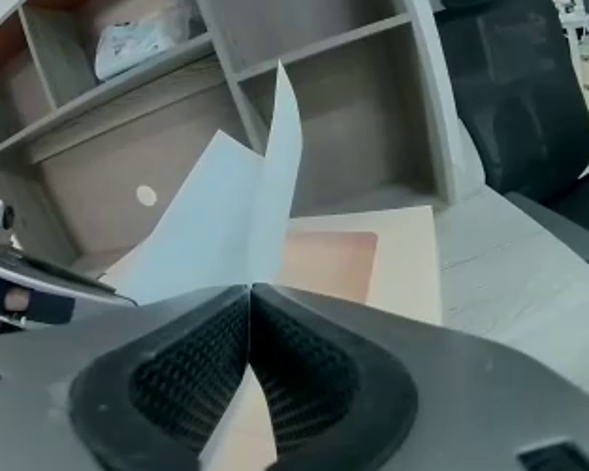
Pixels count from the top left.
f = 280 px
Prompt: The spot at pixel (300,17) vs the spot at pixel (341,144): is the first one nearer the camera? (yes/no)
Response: Yes.

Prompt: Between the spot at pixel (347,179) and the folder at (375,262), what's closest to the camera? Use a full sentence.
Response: Between the spot at pixel (347,179) and the folder at (375,262), the one that comes first in depth is the folder at (375,262).

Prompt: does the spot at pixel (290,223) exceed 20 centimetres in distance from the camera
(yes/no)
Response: Yes.

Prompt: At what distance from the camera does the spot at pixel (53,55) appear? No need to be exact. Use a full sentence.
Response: The distance from the camera to the spot at pixel (53,55) is 31 centimetres.

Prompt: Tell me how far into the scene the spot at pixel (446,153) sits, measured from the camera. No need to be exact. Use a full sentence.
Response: The depth of the spot at pixel (446,153) is 38 centimetres.

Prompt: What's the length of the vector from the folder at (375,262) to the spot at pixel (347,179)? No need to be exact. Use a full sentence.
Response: Between the folder at (375,262) and the spot at pixel (347,179), the distance is 28 centimetres.

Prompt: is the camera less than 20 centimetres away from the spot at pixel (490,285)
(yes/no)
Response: No.

